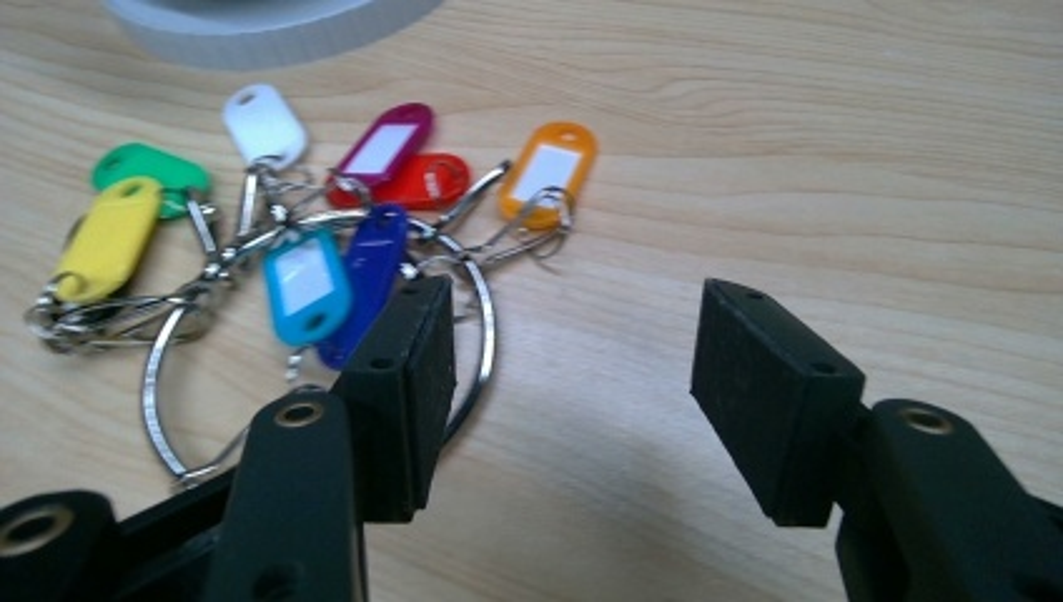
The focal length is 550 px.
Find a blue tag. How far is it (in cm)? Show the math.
Location: (374, 252)
Edges: (336, 366), (390, 204)
Apparent size = √((390 − 336)² + (366 − 204)²) = 171 px
True size ≈ 4.8 cm
Depth = focal length × true size ÷ apparent size = 550 × 4.8 ÷ 171 = 15.4 cm
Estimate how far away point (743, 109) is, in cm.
18.5
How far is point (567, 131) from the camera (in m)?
0.18
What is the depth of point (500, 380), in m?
0.14
